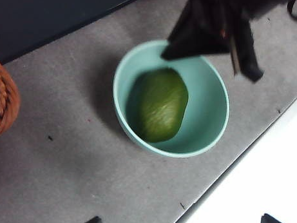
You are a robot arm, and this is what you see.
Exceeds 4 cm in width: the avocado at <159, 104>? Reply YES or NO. YES
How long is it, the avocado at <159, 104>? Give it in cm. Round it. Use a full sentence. The estimate for the length of the avocado at <159, 104> is 8 cm.
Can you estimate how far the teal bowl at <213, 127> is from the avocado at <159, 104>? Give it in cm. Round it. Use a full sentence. The straight-line distance between the avocado at <159, 104> and the teal bowl at <213, 127> is 7 cm.
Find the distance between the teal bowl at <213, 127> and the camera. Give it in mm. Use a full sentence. The teal bowl at <213, 127> has a depth from the camera of 325 mm.
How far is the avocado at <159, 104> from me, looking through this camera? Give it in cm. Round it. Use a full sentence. In camera coordinates, the avocado at <159, 104> has a depth of 30 cm.
